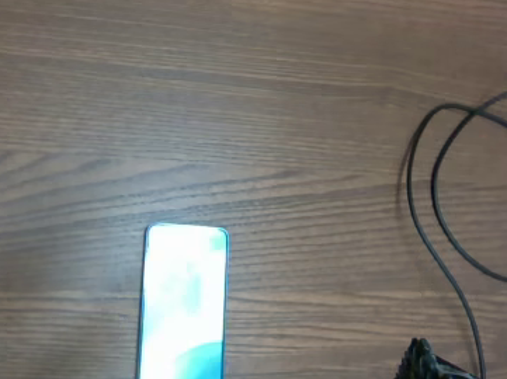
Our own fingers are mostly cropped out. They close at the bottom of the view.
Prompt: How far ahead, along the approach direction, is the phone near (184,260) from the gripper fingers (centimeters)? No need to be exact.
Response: The forward offset of the phone near (184,260) from the gripper's fingertips along the tool axis is 28 cm.

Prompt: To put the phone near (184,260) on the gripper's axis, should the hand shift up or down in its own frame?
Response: For pointing at the phone near (184,260), the required vertical shift in the end effector's frame is down.

